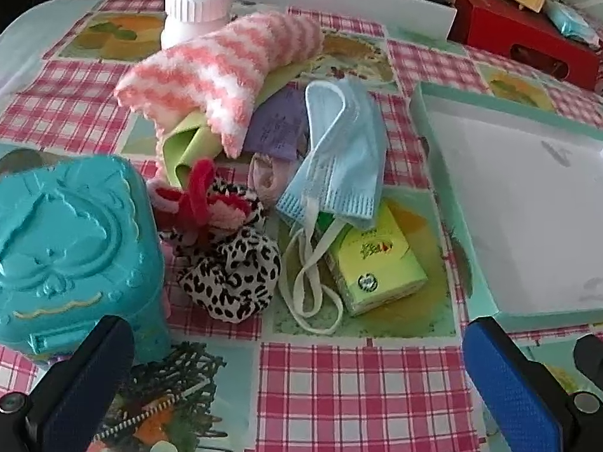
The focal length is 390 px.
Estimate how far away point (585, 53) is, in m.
0.56
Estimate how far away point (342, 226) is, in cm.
21.4
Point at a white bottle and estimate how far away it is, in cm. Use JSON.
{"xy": [196, 2], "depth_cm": 23.7}
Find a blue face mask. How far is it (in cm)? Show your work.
Pixel: (337, 180)
Endpoints: (298, 324), (359, 80)
Apparent span = sqrt((359 - 298)**2 + (324 - 80)**2) = 252 px
Real span ~ 14.2 cm
Distance from the camera = focal length * real span / apparent span = 390 * 14.2 / 252 = 22.0 cm
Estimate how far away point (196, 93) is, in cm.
22.7
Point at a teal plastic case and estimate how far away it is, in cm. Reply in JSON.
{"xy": [66, 243], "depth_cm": 12.4}
